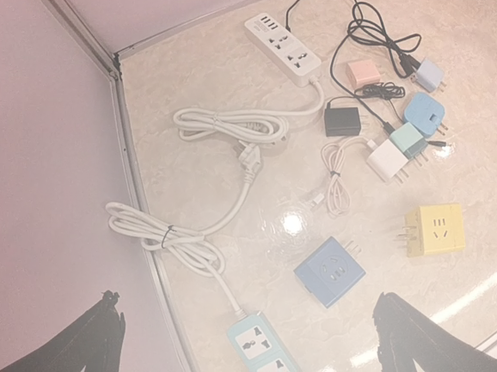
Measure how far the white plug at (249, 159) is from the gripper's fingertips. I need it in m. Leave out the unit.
0.318

